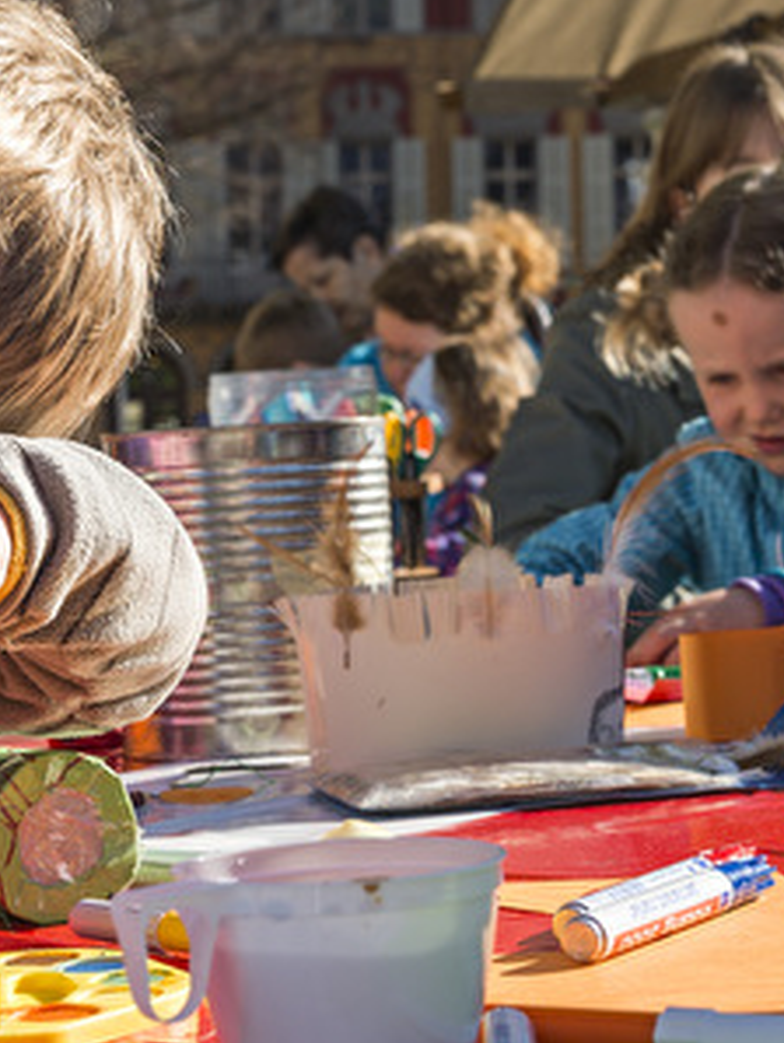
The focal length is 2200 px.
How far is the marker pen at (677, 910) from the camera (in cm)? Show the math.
Edge pixels: (556, 941), (770, 863)
True span across the view ≈ 13.7 cm
Apparent span = √((770 − 556)² + (941 − 863)²) = 228 px
Depth = focal length × true span ÷ apparent span = 2200 × 13.7 ÷ 228 = 132.2 cm
